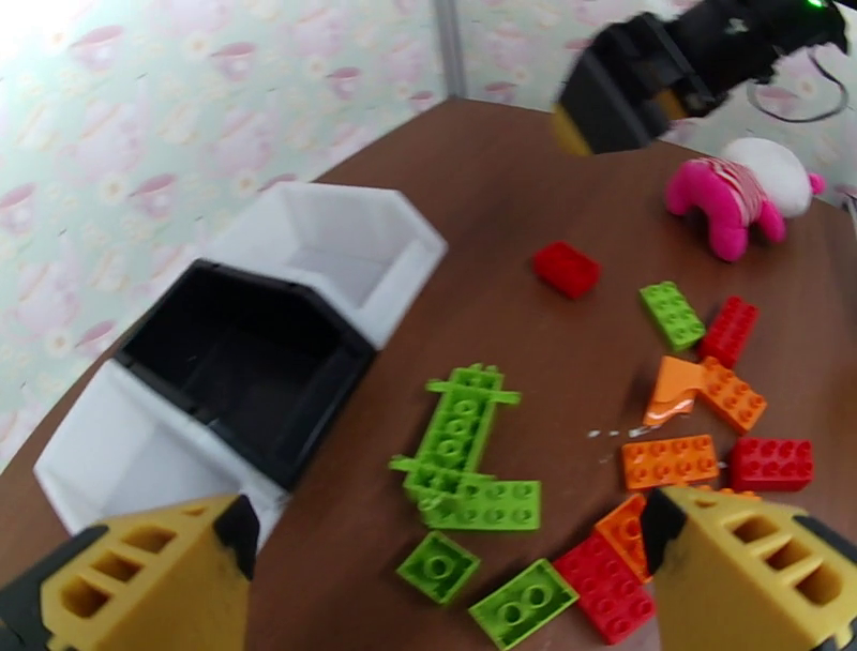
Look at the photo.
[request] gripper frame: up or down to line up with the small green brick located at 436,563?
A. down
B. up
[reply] A
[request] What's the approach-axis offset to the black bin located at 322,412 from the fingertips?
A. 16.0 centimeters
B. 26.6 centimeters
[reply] A
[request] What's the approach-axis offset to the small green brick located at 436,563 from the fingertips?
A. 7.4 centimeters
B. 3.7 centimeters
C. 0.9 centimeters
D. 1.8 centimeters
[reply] A
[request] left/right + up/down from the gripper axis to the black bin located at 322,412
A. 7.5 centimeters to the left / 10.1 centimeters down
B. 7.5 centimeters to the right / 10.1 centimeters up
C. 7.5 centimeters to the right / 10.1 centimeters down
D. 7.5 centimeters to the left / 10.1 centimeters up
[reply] A
